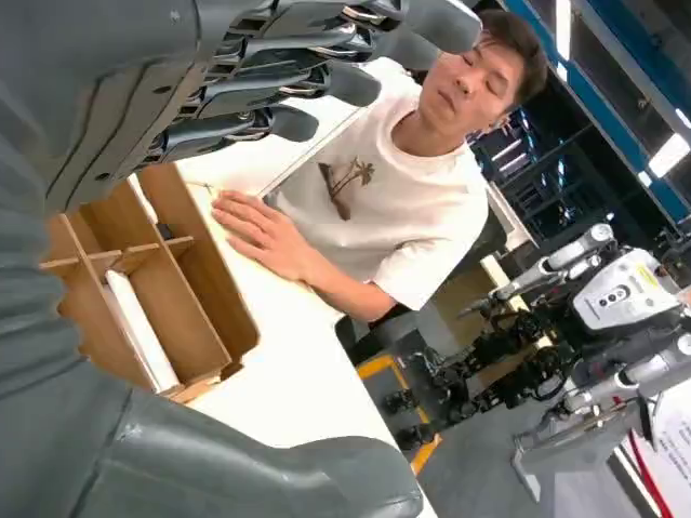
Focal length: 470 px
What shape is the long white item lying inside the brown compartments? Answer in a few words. Long, thin and straight
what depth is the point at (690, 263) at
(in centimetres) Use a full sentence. The estimated depth of the point at (690, 263) from the camera is 170.2cm.
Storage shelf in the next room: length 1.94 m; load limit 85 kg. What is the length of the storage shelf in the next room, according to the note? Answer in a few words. 1.94 m
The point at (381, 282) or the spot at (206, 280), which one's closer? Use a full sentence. Of the spot at (206, 280) and the point at (381, 282), the camera is closer to the spot at (206, 280).
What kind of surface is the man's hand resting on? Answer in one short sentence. His hand is resting on a white tabletop.
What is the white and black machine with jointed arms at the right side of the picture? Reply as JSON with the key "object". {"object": "robot"}
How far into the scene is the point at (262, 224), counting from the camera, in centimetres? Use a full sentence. From the lens, the point at (262, 224) is about 68.4cm away.
